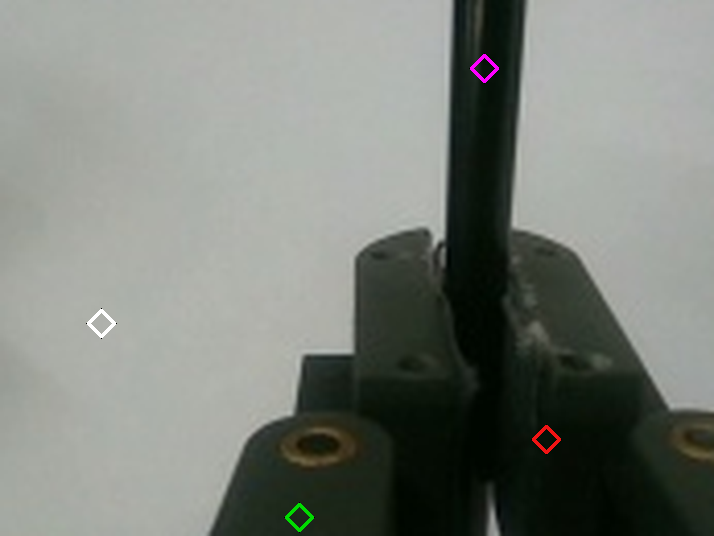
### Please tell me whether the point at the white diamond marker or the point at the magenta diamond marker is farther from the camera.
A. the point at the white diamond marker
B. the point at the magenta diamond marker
A

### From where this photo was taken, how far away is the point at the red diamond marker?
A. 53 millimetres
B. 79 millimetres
B

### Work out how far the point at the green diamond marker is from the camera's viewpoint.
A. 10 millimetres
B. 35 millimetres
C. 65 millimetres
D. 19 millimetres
C

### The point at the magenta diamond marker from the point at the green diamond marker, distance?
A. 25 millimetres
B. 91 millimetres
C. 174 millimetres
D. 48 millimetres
D

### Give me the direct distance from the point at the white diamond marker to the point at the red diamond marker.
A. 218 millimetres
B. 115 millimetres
A

